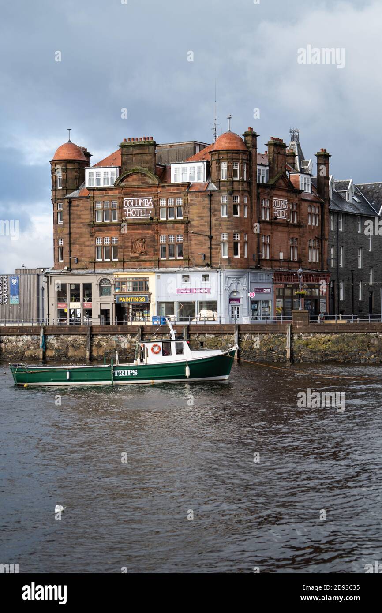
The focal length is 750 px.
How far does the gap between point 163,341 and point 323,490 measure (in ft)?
89.1

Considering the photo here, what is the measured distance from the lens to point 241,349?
66250 mm

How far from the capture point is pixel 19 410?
43.3 meters

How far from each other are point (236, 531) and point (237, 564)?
2.20 metres

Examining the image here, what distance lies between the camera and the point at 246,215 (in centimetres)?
7794

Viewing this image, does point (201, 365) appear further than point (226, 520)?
Yes

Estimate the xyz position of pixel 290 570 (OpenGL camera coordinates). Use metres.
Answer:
(2.54, -6.74, -19.08)

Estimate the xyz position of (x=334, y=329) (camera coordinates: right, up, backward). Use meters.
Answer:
(12.09, -1.92, -63.22)

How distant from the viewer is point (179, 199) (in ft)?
257

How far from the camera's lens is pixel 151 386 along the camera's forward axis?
5166 cm

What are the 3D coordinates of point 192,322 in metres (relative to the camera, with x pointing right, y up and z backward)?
(0.15, -1.55, -72.06)

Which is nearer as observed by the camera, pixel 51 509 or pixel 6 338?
pixel 51 509

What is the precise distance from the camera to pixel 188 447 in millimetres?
32375

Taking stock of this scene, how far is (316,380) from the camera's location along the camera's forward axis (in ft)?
169

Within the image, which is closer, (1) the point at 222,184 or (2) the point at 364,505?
(2) the point at 364,505

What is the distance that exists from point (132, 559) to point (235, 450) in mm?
12213

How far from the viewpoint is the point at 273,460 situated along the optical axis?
97.0 ft

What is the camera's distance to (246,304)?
254 ft

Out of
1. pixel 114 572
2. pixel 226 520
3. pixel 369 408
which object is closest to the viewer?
pixel 114 572

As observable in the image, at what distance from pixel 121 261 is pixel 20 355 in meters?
15.1

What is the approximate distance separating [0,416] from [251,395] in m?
15.0

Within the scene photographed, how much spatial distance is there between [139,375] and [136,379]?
0.43m

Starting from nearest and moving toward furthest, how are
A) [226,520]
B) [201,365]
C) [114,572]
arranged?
[114,572], [226,520], [201,365]
